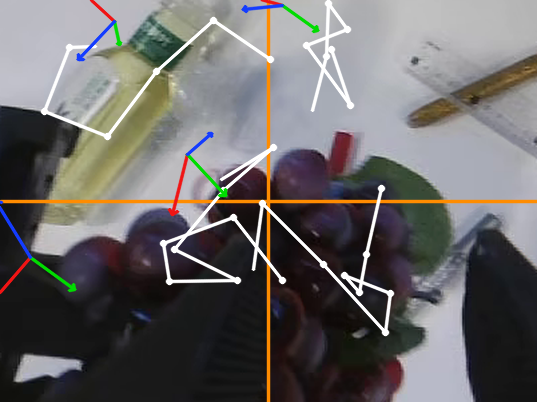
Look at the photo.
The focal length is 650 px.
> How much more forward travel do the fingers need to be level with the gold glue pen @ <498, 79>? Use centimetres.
around 30.1cm
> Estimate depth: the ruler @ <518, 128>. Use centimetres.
around 42.9cm
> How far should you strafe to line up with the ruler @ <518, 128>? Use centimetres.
10.8cm right
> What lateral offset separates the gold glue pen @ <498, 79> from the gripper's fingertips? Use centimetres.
9.7cm right
